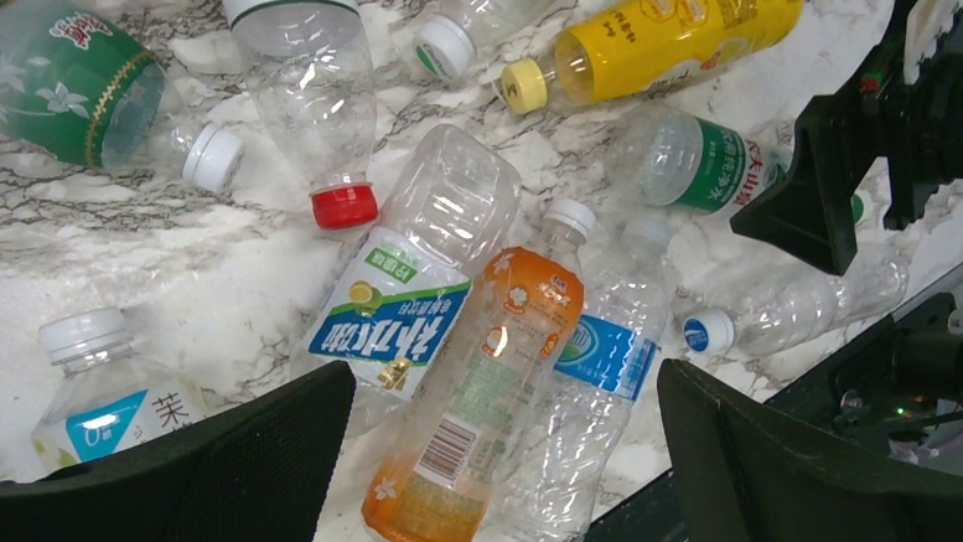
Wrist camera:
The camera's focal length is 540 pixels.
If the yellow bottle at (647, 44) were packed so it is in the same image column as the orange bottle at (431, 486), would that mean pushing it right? no
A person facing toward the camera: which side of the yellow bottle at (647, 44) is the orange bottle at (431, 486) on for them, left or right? right
